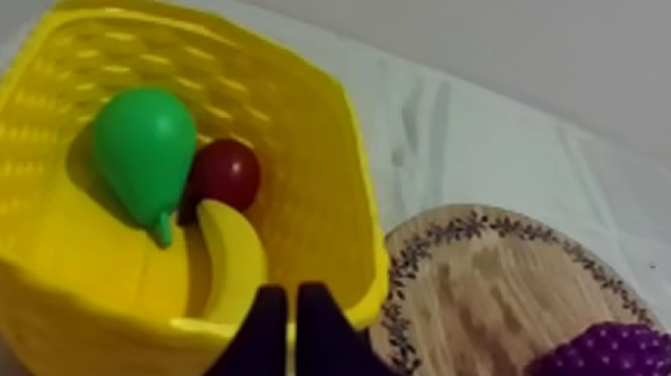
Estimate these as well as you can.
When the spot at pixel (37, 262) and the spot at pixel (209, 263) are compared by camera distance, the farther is the spot at pixel (209, 263).
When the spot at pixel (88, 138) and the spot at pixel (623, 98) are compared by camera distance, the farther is the spot at pixel (623, 98).
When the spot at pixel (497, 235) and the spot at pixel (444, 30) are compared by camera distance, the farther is the spot at pixel (444, 30).
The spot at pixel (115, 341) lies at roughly 19.2cm from the camera.
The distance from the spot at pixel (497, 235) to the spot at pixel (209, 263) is 23.7cm.
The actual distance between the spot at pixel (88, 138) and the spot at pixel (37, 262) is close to 9.6cm.
